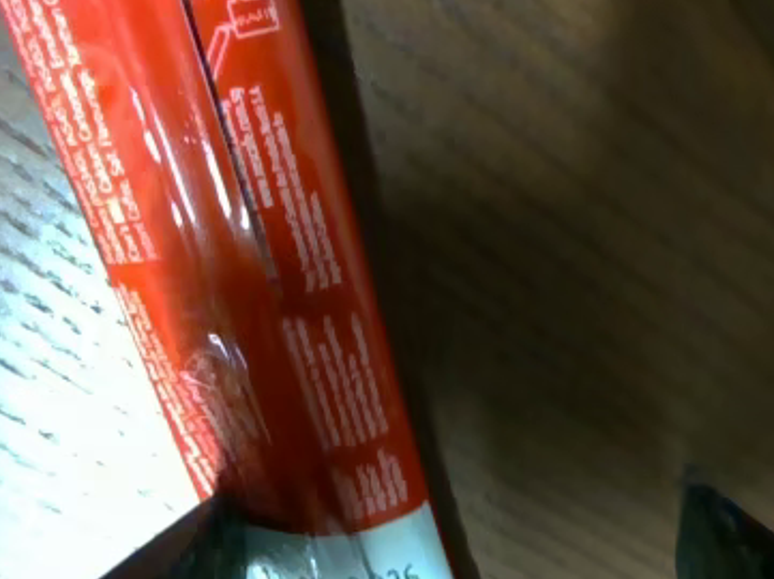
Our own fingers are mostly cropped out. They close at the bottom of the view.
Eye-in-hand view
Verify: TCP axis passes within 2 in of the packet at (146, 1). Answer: no
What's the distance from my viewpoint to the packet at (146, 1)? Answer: 2.7 in
